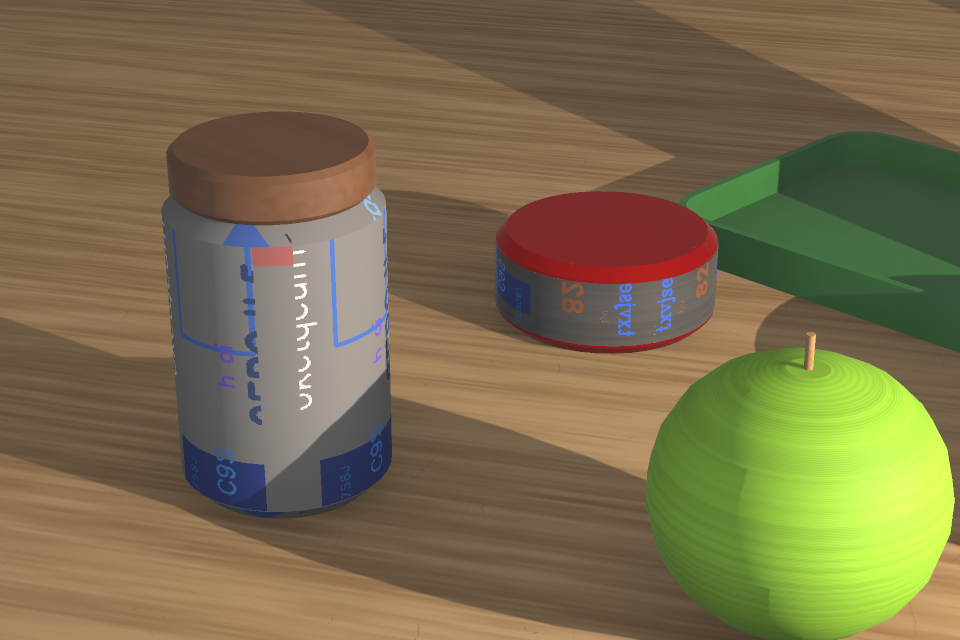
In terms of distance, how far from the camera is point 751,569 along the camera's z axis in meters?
0.469

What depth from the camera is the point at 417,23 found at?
1077 millimetres

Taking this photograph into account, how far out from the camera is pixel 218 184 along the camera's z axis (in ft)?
1.695

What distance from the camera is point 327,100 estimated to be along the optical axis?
94.4cm

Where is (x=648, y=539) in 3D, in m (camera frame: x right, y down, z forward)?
(0.052, 0.067, 0.553)

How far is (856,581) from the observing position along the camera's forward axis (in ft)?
1.529

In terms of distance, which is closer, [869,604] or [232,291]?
[869,604]

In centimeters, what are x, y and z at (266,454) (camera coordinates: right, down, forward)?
(-6.5, 4.1, 54.8)

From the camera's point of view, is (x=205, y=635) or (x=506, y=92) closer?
(x=205, y=635)

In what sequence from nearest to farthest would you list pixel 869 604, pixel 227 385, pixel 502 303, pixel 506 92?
pixel 869 604 → pixel 227 385 → pixel 502 303 → pixel 506 92

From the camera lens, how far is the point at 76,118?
0.918 m

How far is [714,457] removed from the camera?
0.473m

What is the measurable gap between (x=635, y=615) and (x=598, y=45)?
573mm

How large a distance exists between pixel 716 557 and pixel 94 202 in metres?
0.427

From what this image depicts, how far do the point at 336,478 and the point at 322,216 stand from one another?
0.281 ft

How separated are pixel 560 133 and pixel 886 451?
452 mm

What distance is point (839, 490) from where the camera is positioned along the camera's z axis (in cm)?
46.1
